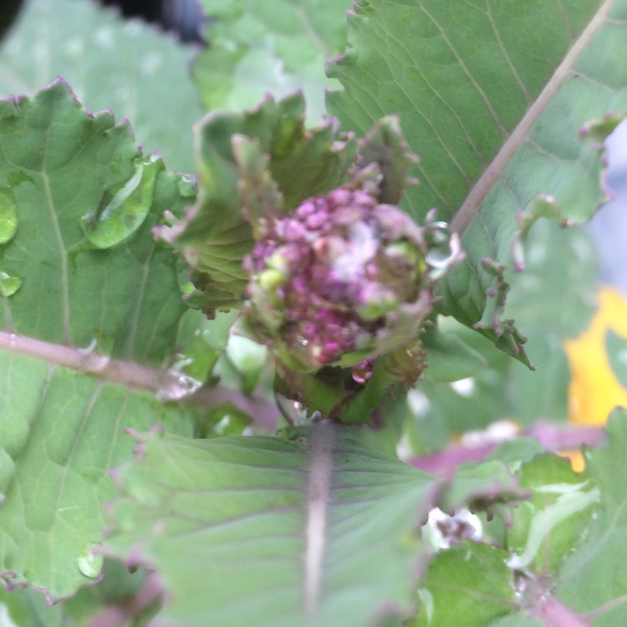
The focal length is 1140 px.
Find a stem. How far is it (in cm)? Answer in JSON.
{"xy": [482, 451], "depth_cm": 23.3}
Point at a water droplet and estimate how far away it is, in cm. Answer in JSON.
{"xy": [123, 206], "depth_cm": 17.5}
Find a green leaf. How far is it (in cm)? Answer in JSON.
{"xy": [228, 193], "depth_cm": 13.9}
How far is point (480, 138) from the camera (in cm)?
17.1
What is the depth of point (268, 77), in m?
0.24
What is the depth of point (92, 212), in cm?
17.4
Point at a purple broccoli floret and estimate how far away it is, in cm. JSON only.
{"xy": [339, 282], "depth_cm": 13.6}
